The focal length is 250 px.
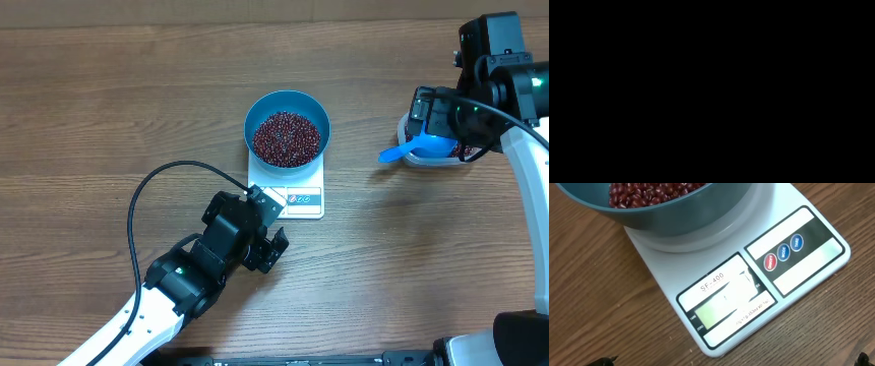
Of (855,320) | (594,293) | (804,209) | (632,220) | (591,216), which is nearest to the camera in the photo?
(632,220)

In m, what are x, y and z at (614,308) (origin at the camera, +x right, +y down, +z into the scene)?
(-0.094, 0.033, 0.249)

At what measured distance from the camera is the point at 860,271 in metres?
0.202

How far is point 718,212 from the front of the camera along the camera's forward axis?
0.184 m

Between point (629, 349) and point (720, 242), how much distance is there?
128 mm

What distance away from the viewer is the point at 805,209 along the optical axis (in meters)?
0.213

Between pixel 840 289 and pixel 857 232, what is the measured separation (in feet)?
0.190

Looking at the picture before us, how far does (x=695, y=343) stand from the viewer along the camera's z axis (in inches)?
8.53

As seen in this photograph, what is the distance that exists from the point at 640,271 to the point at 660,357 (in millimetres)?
89

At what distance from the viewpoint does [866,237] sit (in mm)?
211

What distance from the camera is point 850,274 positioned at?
7.99 inches

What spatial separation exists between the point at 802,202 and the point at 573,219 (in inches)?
10.15

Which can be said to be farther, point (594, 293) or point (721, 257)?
point (594, 293)

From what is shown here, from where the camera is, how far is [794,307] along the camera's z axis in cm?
20.5

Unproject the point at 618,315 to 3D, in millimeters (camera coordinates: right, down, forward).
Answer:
(-89, 39, 246)

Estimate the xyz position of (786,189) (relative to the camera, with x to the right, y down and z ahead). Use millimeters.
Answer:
(69, -77, 223)

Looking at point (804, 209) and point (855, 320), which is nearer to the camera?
point (855, 320)

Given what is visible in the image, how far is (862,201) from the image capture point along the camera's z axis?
0.224 meters

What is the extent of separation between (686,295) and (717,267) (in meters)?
0.036

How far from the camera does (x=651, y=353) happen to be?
0.732ft

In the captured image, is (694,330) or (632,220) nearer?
(632,220)

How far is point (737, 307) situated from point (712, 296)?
0.023 meters

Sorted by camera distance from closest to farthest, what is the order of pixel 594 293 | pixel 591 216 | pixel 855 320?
pixel 855 320, pixel 594 293, pixel 591 216
